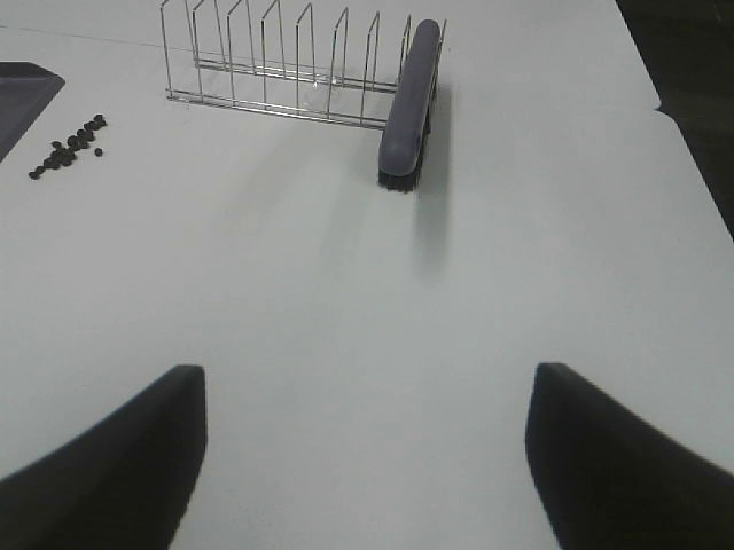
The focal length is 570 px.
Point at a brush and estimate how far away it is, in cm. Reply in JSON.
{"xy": [407, 96], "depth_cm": 54.4}
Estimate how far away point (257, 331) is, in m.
0.435
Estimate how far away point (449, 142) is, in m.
0.643
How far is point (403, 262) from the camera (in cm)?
49.9
